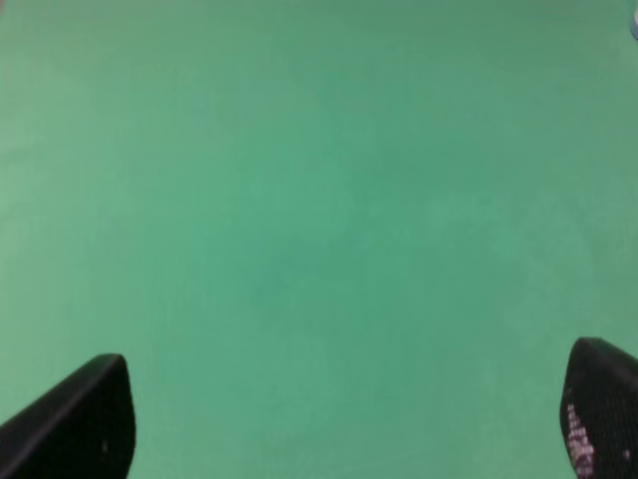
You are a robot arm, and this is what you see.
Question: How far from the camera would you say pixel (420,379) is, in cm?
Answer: 35.7cm.

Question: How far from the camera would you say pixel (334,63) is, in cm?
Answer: 49.8cm.

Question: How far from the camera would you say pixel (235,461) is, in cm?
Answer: 33.0cm.

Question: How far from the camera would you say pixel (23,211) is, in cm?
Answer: 41.5cm.

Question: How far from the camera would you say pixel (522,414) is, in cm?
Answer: 34.8cm.

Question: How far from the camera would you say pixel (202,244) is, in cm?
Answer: 40.3cm.

